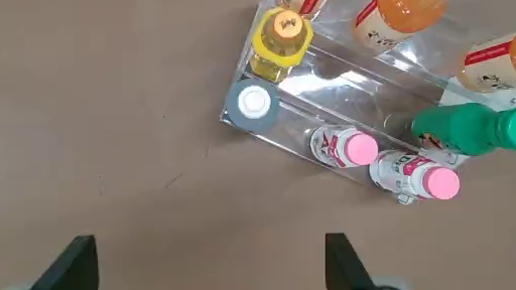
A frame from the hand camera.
Compute the distance along the gripper's forward axis from the finger tips to the green bottle at [482, 129]. Answer in mm.
=> 283 mm.
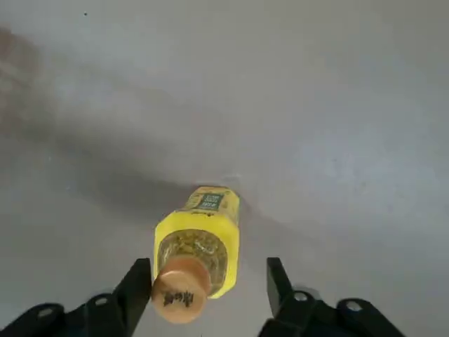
Compute the distance along the gripper's forward axis from the finger tips to the slim yellow plastic bottle at [200, 242]. Answer in mm.
=> 11 mm.
